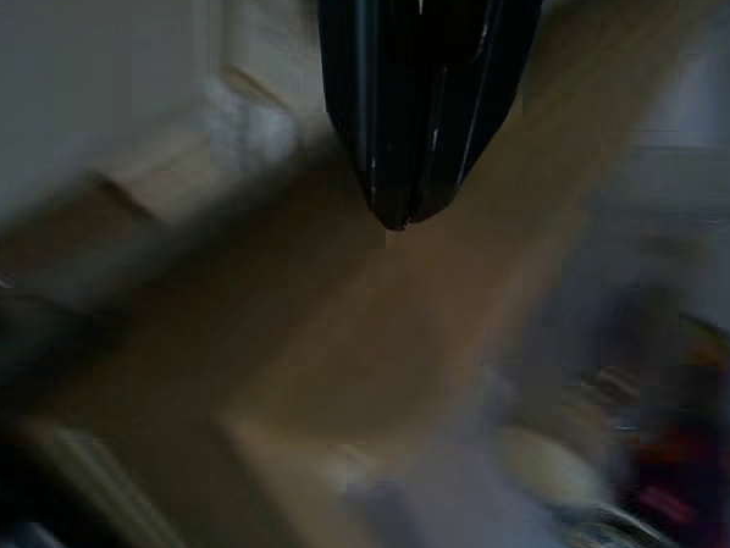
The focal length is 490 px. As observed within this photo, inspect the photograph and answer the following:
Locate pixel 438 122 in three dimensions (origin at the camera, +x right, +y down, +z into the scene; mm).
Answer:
(11, -23, 72)

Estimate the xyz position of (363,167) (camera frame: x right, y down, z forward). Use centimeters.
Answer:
(0.0, -1.7, 7.9)

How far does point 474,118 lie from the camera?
0.072 m

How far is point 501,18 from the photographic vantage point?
0.207 ft

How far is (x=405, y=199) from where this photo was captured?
0.087 meters

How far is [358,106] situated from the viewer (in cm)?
7.1

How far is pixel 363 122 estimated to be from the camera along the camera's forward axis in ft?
0.237

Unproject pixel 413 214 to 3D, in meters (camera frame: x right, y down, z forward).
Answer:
(0.009, -0.011, 0.089)

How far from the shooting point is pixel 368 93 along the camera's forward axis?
6.9cm

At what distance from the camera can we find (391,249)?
10.3 cm

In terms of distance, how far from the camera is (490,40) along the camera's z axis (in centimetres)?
6.5

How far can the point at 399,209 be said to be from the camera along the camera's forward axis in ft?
0.289
